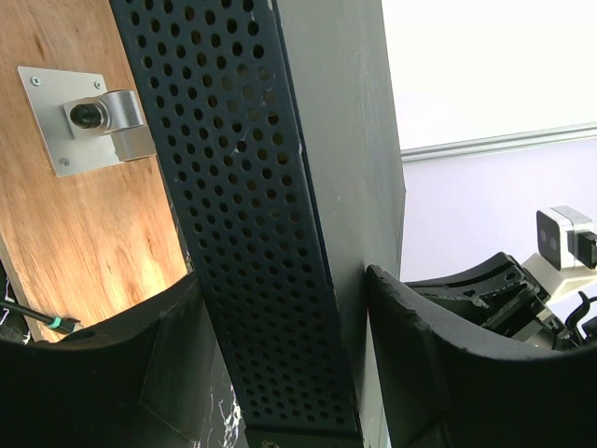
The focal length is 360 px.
In this picture, the metal bracket at pixel (94, 128) is left of the gripper or right?
Answer: left
How far is the metal bracket at pixel (94, 128) in front of your fingers, counting only the gripper's forward direction?
Answer: 21.8 cm
